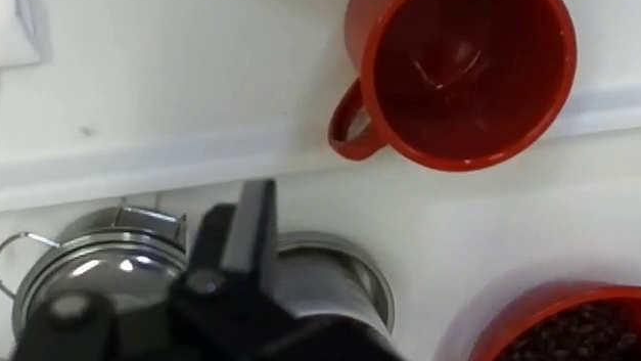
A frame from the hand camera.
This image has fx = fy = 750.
how far apart pixel column 319, row 65 and the cup seen at column 469, row 62
A rough figure will do.
=> 78 mm.
If I drew a straight line from pixel column 237, row 128 to pixel column 553, row 344, how long would it be? A rough figure will do.
=> 220 mm.
Distance of pixel column 237, row 128 from the lens? A rough figure will do.
=> 386 mm.
what's the real distance pixel column 322, row 299 to pixel column 400, row 301
A rough figure will do.
=> 95 mm.
Based on this photo, what's the distance between pixel column 193, row 28 and pixel column 273, row 12? A rough figure will do.
=> 39 mm.
Which has the larger depth value, pixel column 400, row 301 or the cup seen at column 469, row 62?
=> Pixel column 400, row 301.
